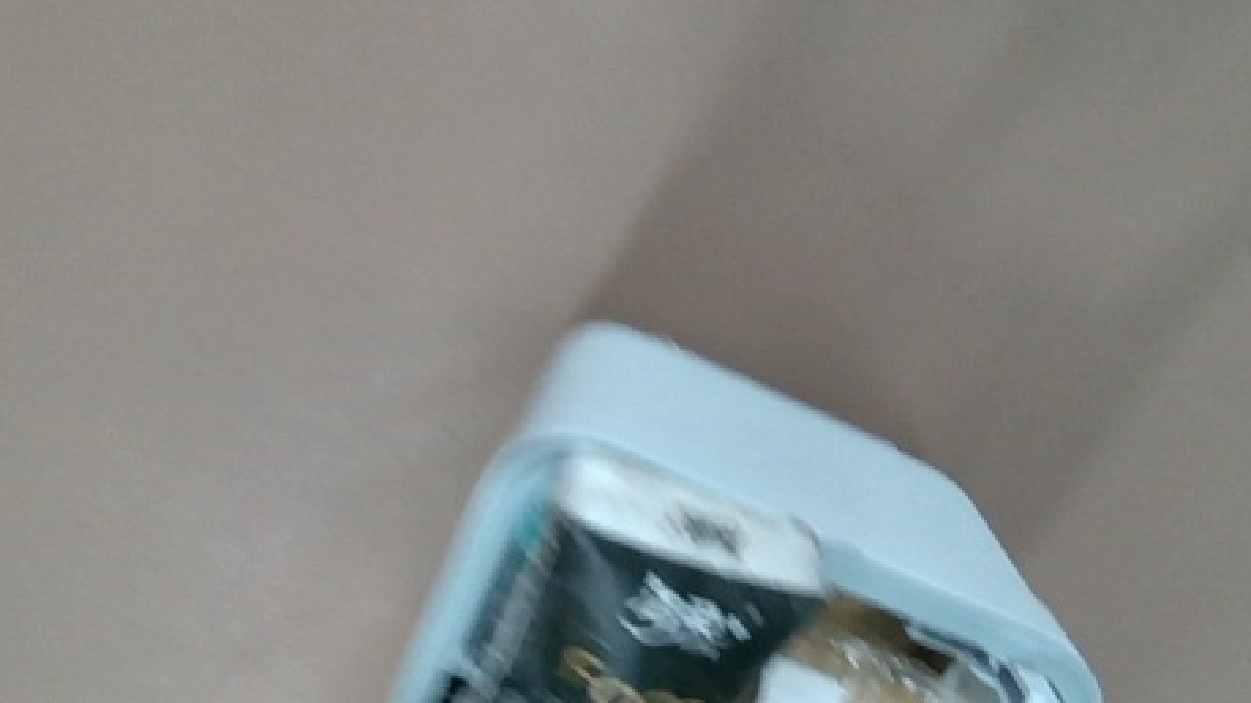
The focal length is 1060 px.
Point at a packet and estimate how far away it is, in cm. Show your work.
Pixel: (636, 655)
Endpoints: (490, 590), (755, 691)
Apparent span = √((755 - 490)² + (691 - 590)²) = 284 px
Actual span ≈ 5.8 cm
Depth = focal length × actual span / apparent span = 1060 × 5.8 / 284 = 21.6 cm
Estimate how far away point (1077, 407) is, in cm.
32.8
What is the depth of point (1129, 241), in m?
0.307
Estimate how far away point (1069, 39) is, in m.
0.286
